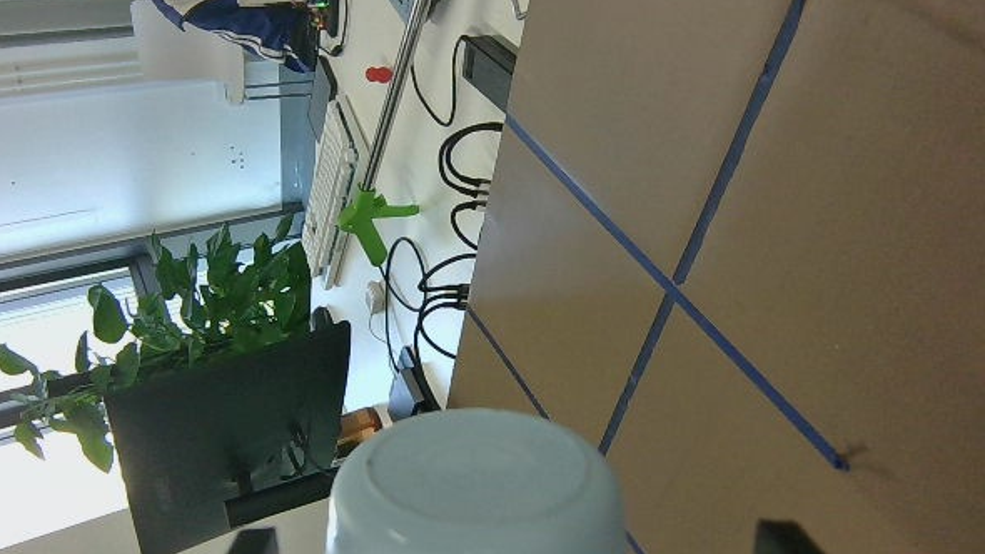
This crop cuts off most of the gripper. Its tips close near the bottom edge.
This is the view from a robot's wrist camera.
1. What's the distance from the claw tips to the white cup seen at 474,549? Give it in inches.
1.2
